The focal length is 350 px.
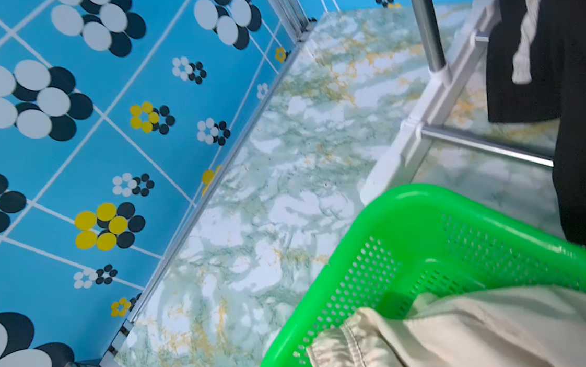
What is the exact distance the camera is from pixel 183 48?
0.649 m

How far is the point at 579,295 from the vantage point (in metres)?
0.224

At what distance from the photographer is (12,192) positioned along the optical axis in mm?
524

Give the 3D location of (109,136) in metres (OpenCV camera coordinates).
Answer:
(-0.279, -0.067, 0.593)

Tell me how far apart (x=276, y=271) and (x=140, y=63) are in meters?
0.385

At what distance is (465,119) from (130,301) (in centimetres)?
62.8

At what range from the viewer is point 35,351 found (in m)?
0.579

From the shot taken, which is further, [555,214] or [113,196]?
[113,196]

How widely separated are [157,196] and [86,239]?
0.404 feet

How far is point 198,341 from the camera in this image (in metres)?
0.492

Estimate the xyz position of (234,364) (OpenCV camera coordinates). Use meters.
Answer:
(-0.069, 0.212, 0.444)

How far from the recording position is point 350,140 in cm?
53.4

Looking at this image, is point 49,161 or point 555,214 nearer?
point 555,214

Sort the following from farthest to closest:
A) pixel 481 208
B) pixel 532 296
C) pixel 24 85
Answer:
1. pixel 24 85
2. pixel 481 208
3. pixel 532 296

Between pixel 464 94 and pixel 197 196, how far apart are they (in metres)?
0.513

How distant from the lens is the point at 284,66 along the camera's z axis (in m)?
0.744

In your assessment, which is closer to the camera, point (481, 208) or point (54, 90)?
point (481, 208)

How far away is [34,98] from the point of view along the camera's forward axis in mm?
522

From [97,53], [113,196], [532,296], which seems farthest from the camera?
[113,196]

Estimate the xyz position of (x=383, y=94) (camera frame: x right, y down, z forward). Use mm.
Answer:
(148, -130, 546)

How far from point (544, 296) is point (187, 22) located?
64.5cm

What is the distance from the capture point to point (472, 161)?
41.4cm

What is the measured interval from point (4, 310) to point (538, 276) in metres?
0.669
